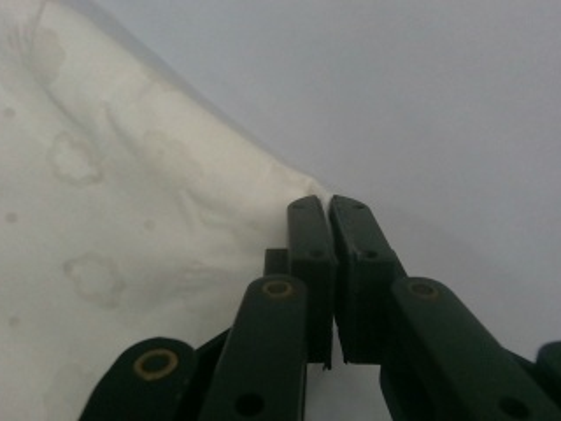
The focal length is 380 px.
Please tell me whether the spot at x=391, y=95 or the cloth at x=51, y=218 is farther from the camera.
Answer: The spot at x=391, y=95 is further away.
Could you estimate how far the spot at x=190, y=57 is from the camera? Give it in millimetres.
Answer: About 133 millimetres.
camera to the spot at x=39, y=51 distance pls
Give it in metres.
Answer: Maybe 0.110 metres.
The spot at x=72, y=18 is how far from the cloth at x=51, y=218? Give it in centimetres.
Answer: 6.7 centimetres
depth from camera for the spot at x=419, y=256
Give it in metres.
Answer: 0.115 metres, roughly.
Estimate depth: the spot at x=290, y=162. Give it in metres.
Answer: Estimated at 0.122 metres.
